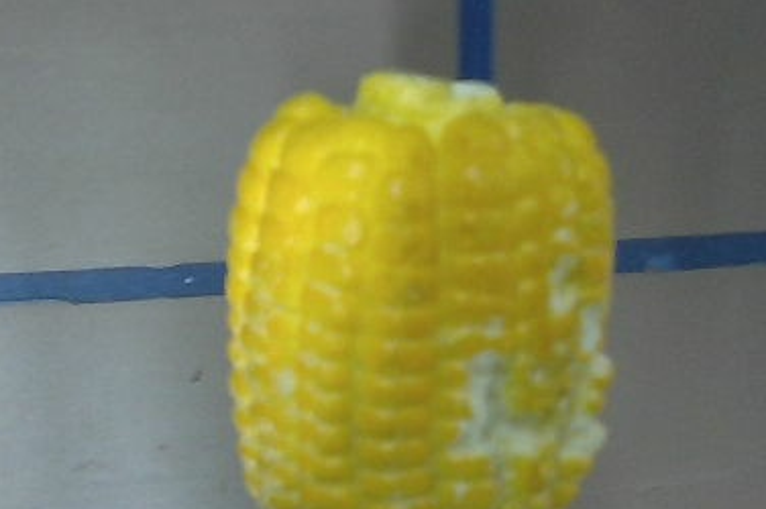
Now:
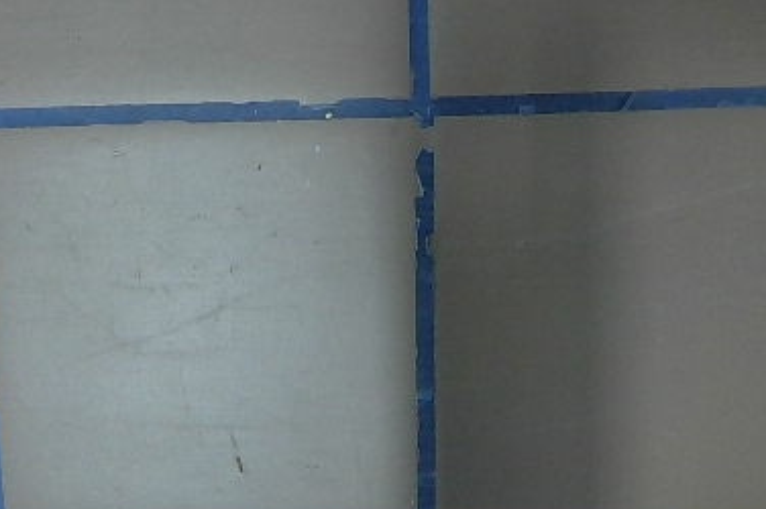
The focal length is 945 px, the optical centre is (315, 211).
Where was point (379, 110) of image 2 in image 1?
hidden
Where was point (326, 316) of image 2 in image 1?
out of view
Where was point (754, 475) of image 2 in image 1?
out of view
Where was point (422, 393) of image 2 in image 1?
out of view
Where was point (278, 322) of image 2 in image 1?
out of view
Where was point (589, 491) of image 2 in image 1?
out of view
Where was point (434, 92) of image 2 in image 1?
hidden
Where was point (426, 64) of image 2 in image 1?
hidden
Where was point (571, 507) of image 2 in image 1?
out of view
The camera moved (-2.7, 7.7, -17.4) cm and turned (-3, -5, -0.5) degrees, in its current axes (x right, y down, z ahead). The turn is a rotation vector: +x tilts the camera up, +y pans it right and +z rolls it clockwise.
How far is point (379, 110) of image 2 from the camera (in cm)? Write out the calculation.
In image 1: hidden, so can't triangulate
Depth by eye ≈ 48.3 cm
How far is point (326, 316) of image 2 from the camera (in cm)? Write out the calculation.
In image 1: out of view, so can't triangulate
Depth by eye ≈ 50.5 cm
